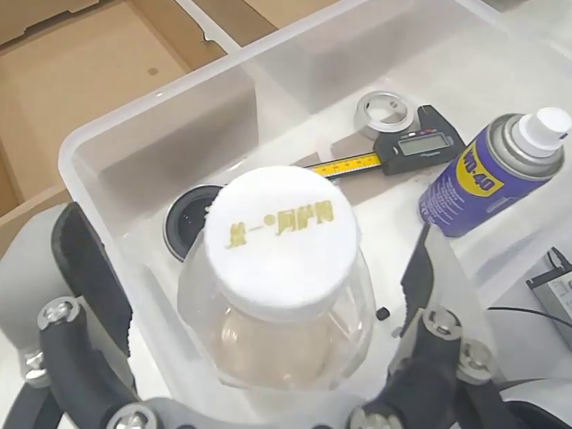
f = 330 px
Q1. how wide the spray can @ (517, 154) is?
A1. 4.2cm

